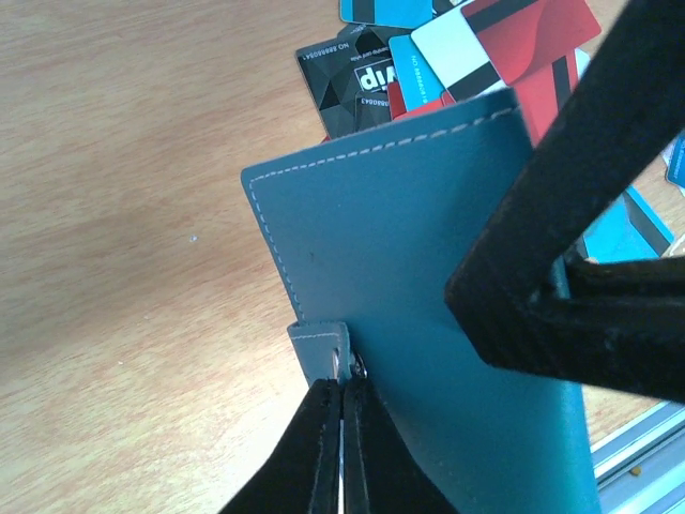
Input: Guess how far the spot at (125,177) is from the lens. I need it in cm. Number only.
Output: 20.2
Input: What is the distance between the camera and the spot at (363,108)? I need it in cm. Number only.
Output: 22.7
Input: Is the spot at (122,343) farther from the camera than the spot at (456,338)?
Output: yes
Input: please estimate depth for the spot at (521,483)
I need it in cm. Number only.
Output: 7.6
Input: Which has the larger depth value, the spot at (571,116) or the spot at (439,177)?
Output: spot at (439,177)
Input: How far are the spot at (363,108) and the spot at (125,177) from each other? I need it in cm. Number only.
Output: 12.6
